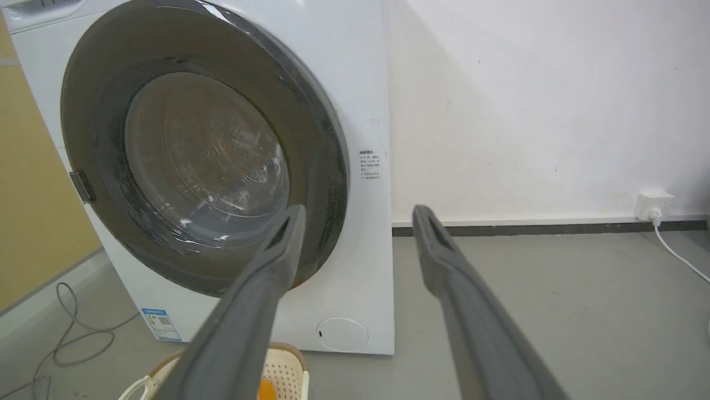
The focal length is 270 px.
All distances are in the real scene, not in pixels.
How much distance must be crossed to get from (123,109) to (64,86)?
0.084 metres

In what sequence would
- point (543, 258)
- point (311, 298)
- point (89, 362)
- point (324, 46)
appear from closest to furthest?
point (324, 46)
point (311, 298)
point (89, 362)
point (543, 258)

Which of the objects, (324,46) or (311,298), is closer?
(324,46)

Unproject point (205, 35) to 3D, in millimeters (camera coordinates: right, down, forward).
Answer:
(-186, -203, 336)

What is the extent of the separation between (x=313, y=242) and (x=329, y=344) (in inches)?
12.17

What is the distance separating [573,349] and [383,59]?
74.5 cm

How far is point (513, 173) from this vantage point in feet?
3.006

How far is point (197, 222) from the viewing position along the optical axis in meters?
0.545

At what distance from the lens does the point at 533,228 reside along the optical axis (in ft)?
3.240

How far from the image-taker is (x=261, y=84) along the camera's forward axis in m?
0.358

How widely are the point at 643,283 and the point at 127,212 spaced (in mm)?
1300

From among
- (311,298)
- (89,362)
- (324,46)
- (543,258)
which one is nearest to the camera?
(324,46)

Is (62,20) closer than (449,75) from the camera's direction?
Yes

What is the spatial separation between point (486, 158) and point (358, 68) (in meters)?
0.696

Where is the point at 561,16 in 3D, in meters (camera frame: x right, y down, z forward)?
(0.572, -0.495, 0.714)

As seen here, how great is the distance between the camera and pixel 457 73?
2.641 feet

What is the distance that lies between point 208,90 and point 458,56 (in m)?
0.690

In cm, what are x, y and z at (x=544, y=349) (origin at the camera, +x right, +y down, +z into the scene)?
(43.5, 34.7, 59.9)

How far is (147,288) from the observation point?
23.78 inches

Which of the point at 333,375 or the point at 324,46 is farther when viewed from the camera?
the point at 333,375

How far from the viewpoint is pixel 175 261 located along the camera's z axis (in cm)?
51.3

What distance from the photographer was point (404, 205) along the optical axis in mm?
1012

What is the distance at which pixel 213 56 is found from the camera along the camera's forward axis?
35.1 cm
